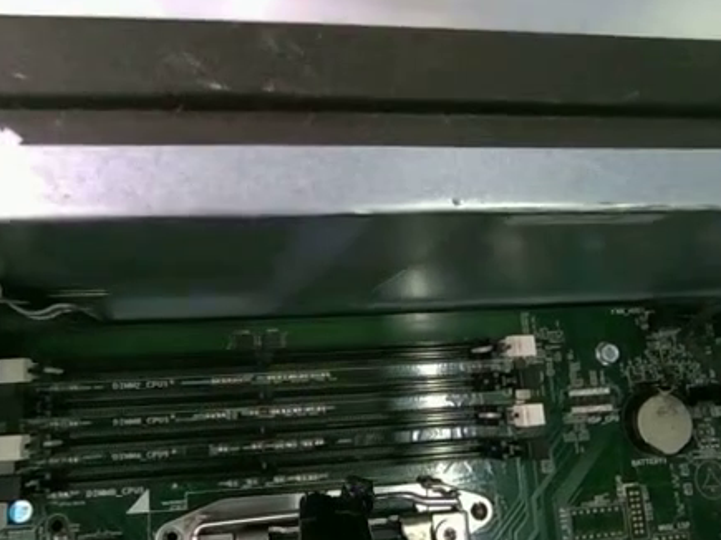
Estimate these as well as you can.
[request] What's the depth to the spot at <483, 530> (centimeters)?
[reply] 21.1 centimeters.
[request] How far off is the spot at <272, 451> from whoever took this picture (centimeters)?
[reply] 19.8 centimeters.
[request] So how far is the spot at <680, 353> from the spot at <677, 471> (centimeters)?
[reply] 4.0 centimeters.
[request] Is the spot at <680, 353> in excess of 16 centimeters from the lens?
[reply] Yes.
